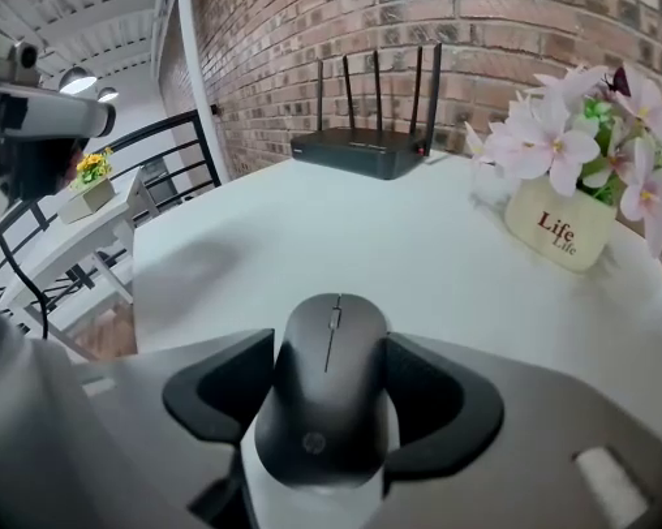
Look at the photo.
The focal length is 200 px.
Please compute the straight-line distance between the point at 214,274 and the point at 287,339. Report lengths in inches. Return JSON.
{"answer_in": 4.8}
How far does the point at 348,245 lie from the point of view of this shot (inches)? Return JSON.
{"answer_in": 7.5}
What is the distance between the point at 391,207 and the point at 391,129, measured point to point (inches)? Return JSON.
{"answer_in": 14.6}
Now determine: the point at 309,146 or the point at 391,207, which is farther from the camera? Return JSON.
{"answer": "point at 309,146"}
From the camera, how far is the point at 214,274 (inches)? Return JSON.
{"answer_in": 7.0}
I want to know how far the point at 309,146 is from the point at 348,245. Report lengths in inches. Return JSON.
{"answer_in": 10.4}
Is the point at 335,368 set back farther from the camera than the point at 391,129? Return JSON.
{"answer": false}
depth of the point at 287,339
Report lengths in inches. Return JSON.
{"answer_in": 4.1}
